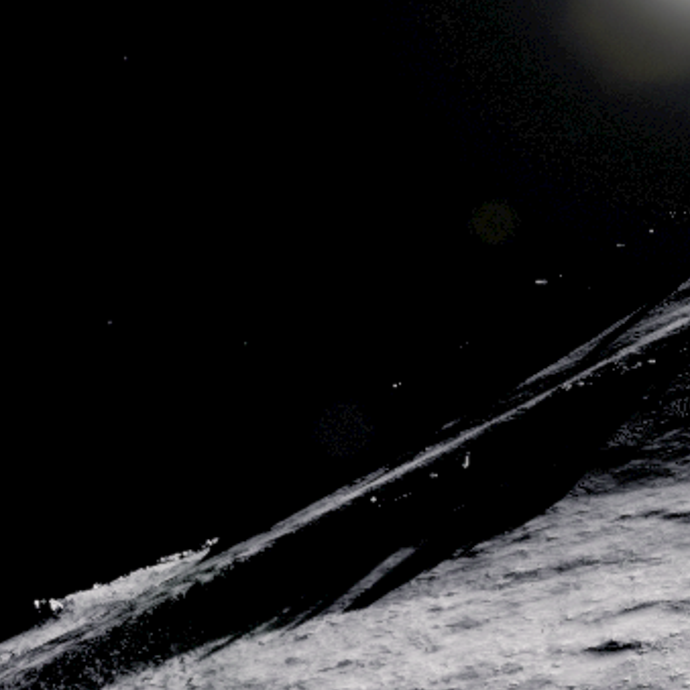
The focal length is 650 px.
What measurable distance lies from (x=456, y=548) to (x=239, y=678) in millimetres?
5579

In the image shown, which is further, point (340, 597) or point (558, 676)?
point (340, 597)

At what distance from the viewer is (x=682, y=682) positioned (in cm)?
538

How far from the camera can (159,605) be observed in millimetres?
27718

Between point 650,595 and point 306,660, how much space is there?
7.31 metres

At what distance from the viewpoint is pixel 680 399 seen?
1669 cm

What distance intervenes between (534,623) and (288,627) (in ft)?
33.3

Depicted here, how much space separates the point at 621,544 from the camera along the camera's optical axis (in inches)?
412

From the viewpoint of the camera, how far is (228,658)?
1726 centimetres

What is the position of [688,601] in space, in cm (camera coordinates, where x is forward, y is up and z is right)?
(707, -291, 393)

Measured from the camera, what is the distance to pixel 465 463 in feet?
72.8

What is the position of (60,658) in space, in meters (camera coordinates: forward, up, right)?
(28.10, -12.27, -10.88)

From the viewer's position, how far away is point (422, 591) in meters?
14.2

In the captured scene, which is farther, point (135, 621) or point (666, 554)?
point (135, 621)

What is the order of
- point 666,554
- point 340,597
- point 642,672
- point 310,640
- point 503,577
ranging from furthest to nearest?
point 340,597, point 310,640, point 503,577, point 666,554, point 642,672

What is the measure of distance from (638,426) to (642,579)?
9.19 metres

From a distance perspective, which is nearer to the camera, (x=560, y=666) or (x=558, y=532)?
(x=560, y=666)

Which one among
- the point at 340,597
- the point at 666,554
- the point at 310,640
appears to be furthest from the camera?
the point at 340,597

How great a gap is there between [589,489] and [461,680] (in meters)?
8.06

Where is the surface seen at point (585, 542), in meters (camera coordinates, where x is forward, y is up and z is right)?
(11.45, -3.56, 4.40)

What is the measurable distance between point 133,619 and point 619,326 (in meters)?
34.1

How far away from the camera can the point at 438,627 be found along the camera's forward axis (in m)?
10.8

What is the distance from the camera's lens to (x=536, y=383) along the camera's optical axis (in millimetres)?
40246
